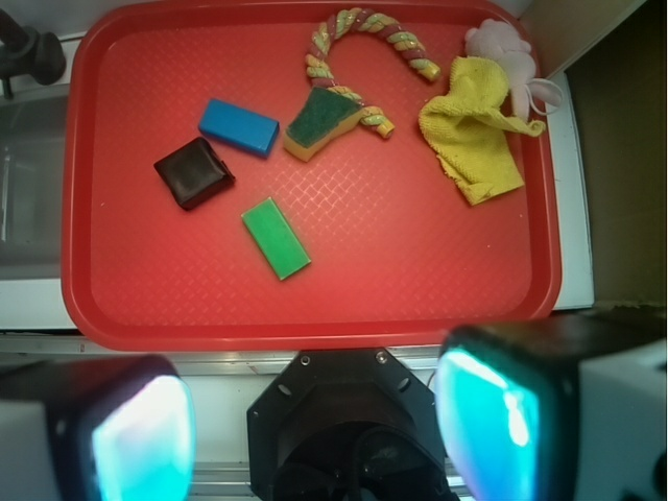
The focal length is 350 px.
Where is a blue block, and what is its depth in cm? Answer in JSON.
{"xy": [239, 127], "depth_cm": 27.6}
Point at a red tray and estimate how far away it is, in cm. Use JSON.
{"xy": [94, 303], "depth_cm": 27.6}
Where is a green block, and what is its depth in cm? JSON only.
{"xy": [275, 239], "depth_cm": 26.8}
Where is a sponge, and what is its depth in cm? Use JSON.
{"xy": [320, 121], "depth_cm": 26.2}
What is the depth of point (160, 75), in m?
0.291
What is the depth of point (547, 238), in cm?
28.1
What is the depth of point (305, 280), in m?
0.283
